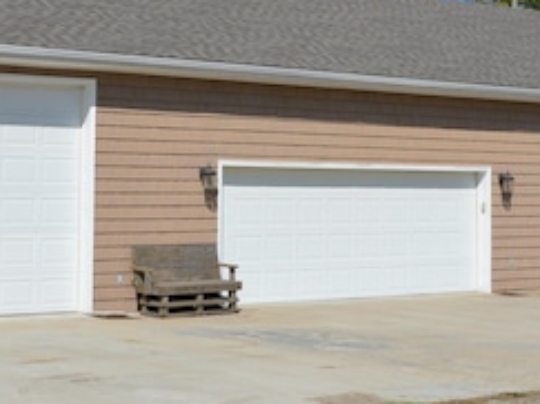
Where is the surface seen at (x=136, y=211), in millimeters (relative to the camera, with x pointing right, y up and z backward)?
(-1561, -116, -14317)

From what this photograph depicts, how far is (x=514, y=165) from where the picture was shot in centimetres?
1789

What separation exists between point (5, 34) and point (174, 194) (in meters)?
2.83

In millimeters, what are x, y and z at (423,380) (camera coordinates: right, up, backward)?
(1181, -1379, -9662)

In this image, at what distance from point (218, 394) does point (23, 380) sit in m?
1.53

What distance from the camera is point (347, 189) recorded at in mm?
16418

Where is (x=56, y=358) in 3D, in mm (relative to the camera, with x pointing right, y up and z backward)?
(-1817, -1331, -10451)

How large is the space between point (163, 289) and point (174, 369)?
3.88 m

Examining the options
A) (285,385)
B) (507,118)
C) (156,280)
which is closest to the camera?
(285,385)

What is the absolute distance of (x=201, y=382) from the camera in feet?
30.6

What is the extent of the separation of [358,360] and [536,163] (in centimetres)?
830

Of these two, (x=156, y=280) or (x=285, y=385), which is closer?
(x=285, y=385)

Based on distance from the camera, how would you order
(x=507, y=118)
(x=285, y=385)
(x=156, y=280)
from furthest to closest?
(x=507, y=118) → (x=156, y=280) → (x=285, y=385)

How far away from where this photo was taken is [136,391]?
8.88 metres

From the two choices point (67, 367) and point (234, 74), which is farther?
point (234, 74)

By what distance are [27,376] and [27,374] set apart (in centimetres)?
11

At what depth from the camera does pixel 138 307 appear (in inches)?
560

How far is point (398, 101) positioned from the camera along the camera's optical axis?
54.8 ft

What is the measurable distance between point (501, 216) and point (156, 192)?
569 centimetres

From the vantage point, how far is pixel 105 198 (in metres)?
14.0

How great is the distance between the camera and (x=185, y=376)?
964 centimetres

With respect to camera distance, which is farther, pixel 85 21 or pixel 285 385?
pixel 85 21

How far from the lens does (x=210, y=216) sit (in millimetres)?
15005
